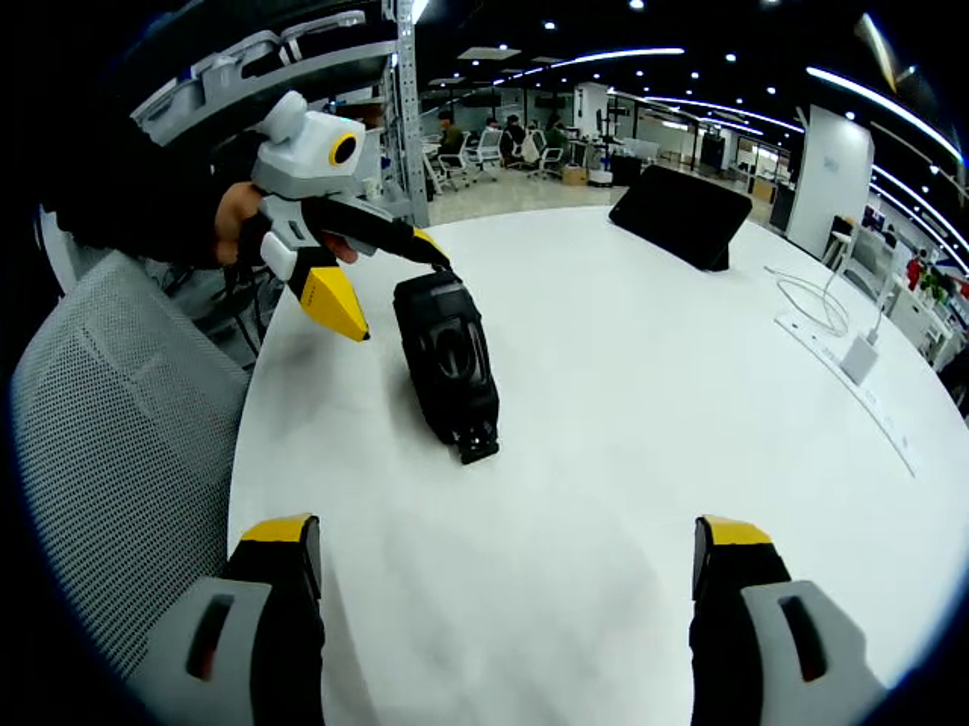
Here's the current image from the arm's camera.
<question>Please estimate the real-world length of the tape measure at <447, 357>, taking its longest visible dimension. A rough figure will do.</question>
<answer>11 cm</answer>
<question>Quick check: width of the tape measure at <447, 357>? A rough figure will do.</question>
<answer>5 cm</answer>
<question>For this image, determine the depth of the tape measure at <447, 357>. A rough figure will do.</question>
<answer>16 cm</answer>
